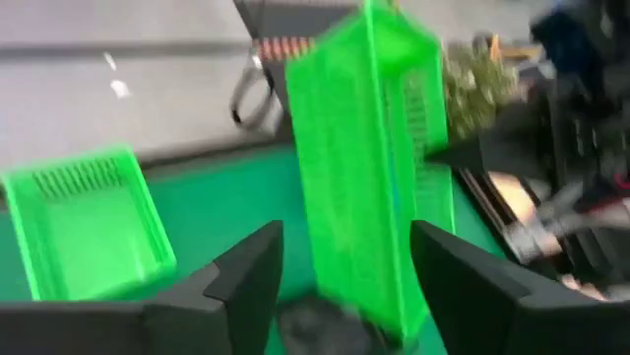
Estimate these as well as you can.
the depth at the spot at (127, 32)?
=> Approximately 1.570 metres
Distance of the spot at (231, 44) from the lens?
=> Approximately 1.800 metres
What distance separates the spot at (427, 297) from the spot at (231, 44)?
=> Approximately 1.958 metres
Which is farther away in this picture, the spot at (313, 157) or the spot at (427, 297)?
=> The spot at (313, 157)
what depth is the spot at (272, 139) at
=> Approximately 0.498 metres
what depth is the spot at (170, 109) at
=> Approximately 1.438 metres
How far does the spot at (603, 166) lie from the point of view of this shot?
=> Approximately 0.178 metres
